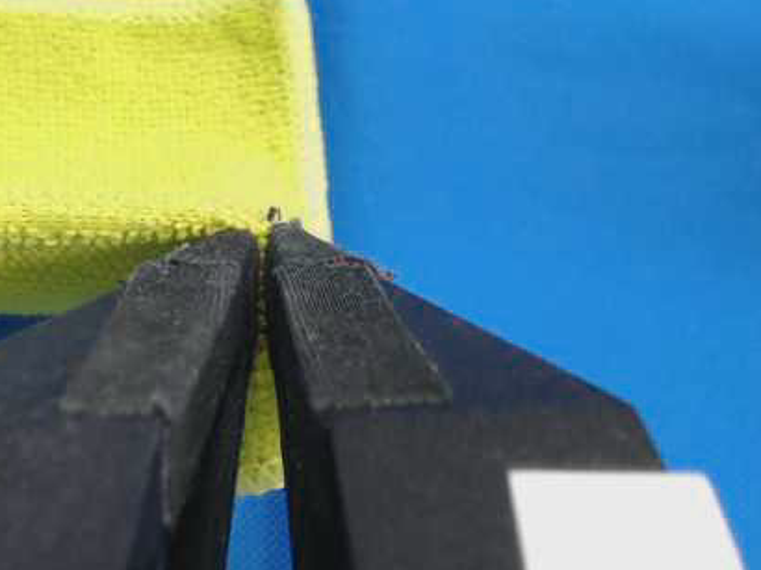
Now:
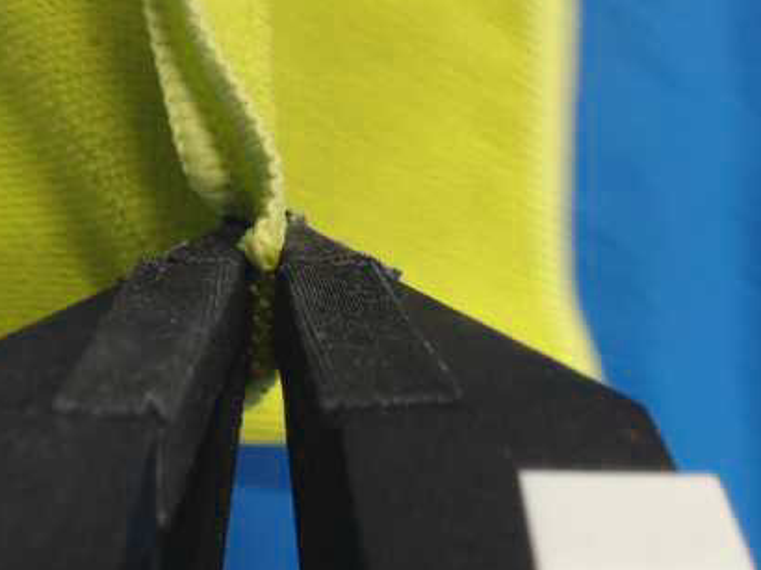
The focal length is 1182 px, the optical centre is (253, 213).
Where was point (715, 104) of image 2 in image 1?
hidden
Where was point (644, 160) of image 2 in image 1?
hidden
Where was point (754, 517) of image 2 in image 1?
out of view
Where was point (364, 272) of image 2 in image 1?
on the gripper
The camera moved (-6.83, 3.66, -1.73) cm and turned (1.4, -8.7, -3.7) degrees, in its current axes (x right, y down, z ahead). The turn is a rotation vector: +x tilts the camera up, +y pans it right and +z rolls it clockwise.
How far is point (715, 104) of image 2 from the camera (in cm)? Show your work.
Match in image 1: hidden, so can't triangulate
Estimated depth ≈ 22.0 cm
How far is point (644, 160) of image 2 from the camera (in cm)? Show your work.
Match in image 1: hidden, so can't triangulate
Estimated depth ≈ 21.6 cm
